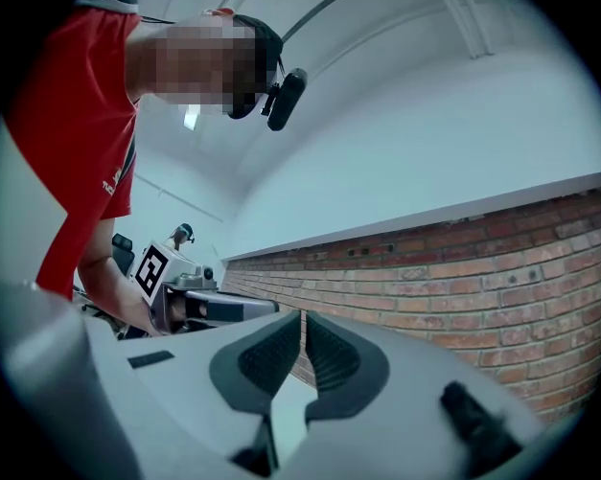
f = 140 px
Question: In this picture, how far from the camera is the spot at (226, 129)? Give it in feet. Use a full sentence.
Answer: From the viewpoint of this photo, the spot at (226, 129) is 6 ft away.

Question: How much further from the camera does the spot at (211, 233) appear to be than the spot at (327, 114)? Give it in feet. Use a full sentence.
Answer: How much farther the spot at (211, 233) is than the spot at (327, 114) from the camera: 3 ft.

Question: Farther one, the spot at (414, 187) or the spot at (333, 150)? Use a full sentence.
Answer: Of the spot at (414, 187) and the spot at (333, 150), the camera is farther from the spot at (333, 150).

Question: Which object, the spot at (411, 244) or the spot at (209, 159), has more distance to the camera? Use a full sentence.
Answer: Of the spot at (411, 244) and the spot at (209, 159), the one with the larger depth is the spot at (209, 159).

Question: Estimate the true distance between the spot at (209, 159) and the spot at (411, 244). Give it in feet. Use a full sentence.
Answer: The straight-line distance between the spot at (209, 159) and the spot at (411, 244) is 12 ft.

